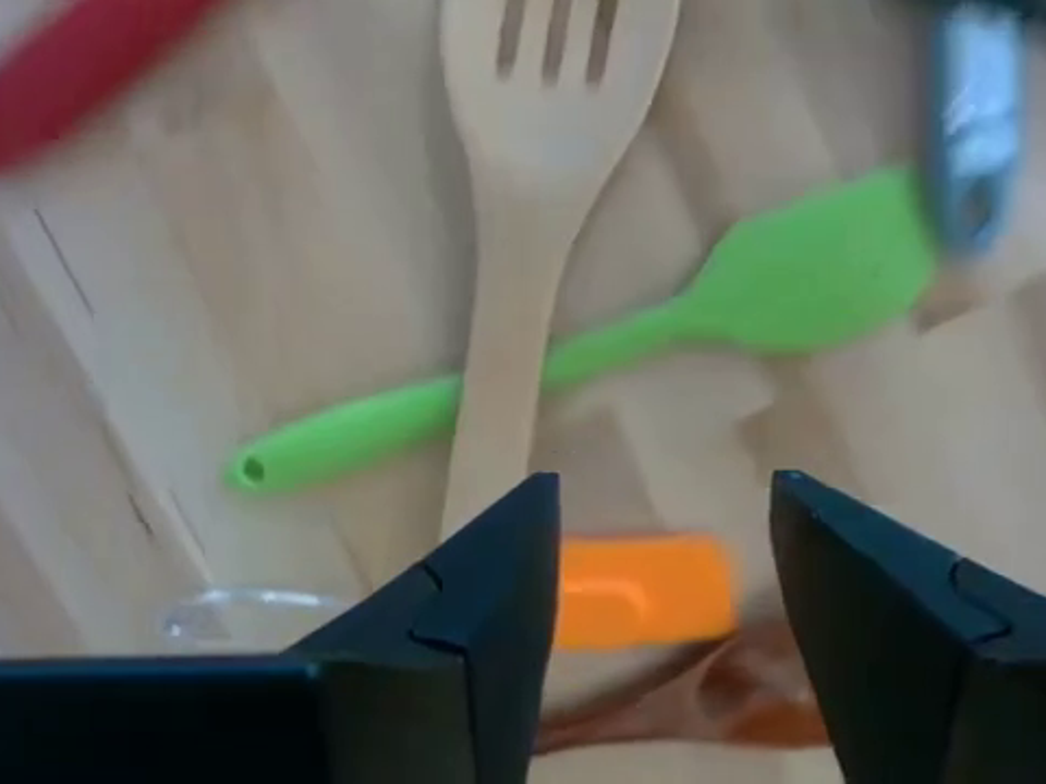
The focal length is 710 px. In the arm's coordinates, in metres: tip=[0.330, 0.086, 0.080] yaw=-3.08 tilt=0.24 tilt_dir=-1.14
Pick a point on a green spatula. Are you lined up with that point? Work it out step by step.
Green spatula: pixel (639, 327)
Going straight down, the gripper lands at: (680, 412)
Gap right in the picture ≈ -0.012 m
Gap up in the picture ≈ 0.023 m
Picture right, in the arm's axes = (cos(yaw), sin(yaw)) = (cos(-3.08), sin(-3.08)) = (-0.998, -0.062)
Picture up, in the arm's axes = (-sin(yaw), cos(yaw)) = (0.062, -0.998)
Move = gap right * picture right + gap up * picture up = -0.012 * (-0.998, -0.062) + 0.023 * (0.062, -0.998) = (0.013, -0.022) m
Goal = tip + move = (0.330, 0.086) + (0.013, -0.022) = (0.343, 0.064) m
Length of the move = sqrt(0.013^2 + (-0.022)^2) = 0.026 m
Lined up (within 0.02 m)? 0.026 >= 0.02, so no
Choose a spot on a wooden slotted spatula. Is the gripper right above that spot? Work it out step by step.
Wooden slotted spatula: pixel (519, 197)
Going straight down, the gripper lands at: (680, 412)
Gap right in the picture ≈ -0.044 m
Gap up in the picture ≈ 0.058 m
Picture right, in the arm's axes = (cos(yaw), sin(yaw)) = (cos(-3.08), sin(-3.08)) = (-0.998, -0.062)
Picture up, in the arm's axes = (-sin(yaw), cos(yaw)) = (0.062, -0.998)
Move = gap right * picture right + gap up * picture up = -0.044 * (-0.998, -0.062) + 0.058 * (0.062, -0.998) = (0.048, -0.055) m
Goal = tip + move = (0.330, 0.086) + (0.048, -0.055) = (0.378, 0.031) m
Length of the move = sqrt(0.048^2 + (-0.055)^2) = 0.073 m
Lined up (within 0.02 m)? 0.073 >= 0.02, so no
